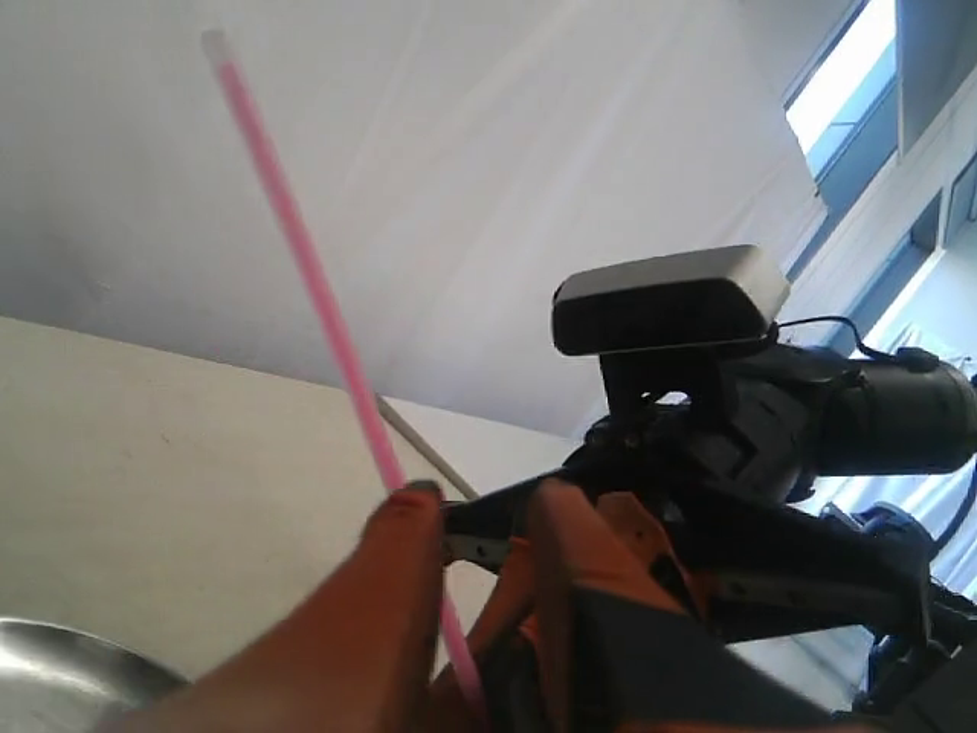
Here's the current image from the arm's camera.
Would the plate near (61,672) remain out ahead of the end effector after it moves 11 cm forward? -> yep
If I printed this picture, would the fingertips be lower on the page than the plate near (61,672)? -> nope
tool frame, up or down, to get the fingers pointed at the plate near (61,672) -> down
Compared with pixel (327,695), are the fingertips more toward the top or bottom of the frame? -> top
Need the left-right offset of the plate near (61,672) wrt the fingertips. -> left 8.9 in
